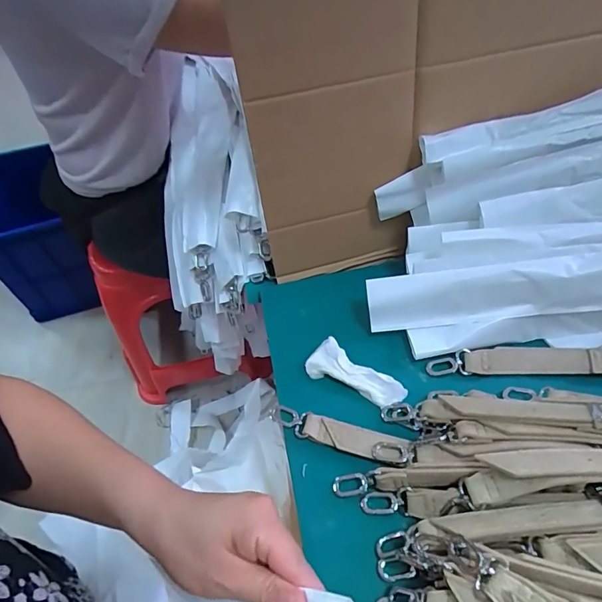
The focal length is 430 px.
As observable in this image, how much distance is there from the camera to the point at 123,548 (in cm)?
42.6

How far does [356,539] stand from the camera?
0.35 meters

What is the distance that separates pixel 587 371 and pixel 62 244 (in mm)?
1318

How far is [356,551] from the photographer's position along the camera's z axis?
0.34m

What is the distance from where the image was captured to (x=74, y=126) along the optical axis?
2.266 ft

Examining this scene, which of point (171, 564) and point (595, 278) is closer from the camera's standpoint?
point (171, 564)

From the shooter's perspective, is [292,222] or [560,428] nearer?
[560,428]

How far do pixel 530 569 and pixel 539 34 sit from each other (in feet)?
1.51

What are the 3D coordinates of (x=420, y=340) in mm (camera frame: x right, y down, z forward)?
(122, 40, 443)

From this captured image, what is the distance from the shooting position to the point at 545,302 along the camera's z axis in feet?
1.37

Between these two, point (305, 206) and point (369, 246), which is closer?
point (305, 206)

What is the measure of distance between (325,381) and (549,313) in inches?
9.03

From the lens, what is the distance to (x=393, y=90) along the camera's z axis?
405mm

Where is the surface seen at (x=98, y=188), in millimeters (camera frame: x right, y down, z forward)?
(-353, -196, 755)

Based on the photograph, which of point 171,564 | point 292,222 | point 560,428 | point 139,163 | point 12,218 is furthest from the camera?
point 12,218

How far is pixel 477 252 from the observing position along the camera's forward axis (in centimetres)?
42.8

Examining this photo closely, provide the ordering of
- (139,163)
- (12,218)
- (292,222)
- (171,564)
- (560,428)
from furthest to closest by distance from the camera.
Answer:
1. (12,218)
2. (139,163)
3. (292,222)
4. (560,428)
5. (171,564)

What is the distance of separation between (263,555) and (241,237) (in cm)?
36.2

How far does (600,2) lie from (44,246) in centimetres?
138.8

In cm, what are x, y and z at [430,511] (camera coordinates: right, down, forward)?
(10.2, 16.5, 34.1)

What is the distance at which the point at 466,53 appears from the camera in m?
0.42

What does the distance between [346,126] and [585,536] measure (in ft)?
1.21

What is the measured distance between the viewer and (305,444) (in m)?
0.39
